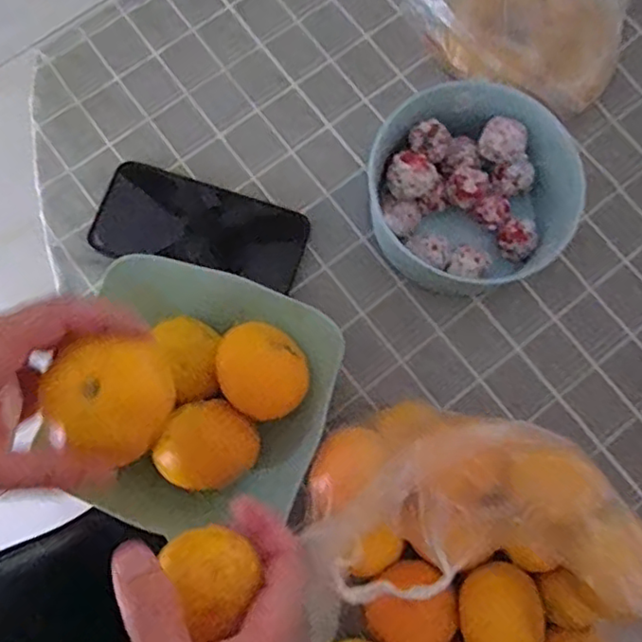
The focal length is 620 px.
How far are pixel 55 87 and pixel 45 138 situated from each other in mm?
47

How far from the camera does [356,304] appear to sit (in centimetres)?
48.8

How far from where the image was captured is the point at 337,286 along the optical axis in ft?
1.613

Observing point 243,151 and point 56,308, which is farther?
point 243,151

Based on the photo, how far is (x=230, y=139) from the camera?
0.522 meters

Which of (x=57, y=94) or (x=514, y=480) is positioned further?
(x=57, y=94)

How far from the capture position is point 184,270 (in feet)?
1.440

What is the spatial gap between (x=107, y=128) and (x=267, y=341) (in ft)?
0.827

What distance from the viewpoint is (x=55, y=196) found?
50.6cm

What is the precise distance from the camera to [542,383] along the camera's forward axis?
0.473 meters

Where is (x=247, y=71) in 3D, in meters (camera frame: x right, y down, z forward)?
(-0.064, -0.217, 0.535)

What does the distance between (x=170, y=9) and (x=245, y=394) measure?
360mm

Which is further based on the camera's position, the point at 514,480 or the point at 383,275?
the point at 383,275

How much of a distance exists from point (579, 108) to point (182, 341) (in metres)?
0.375

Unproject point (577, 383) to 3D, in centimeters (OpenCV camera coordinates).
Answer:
(19.9, 4.8, 47.8)

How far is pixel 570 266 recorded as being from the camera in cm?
50.1

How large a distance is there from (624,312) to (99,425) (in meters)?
0.407

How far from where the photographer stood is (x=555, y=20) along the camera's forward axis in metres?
0.492

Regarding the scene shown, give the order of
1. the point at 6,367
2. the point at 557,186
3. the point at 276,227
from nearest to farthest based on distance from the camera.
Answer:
the point at 6,367, the point at 557,186, the point at 276,227

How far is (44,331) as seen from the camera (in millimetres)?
286

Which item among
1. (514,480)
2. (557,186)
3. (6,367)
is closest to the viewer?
(6,367)

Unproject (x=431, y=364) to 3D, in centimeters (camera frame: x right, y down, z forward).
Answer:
(8.6, 3.3, 47.8)

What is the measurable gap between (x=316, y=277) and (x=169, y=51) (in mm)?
242
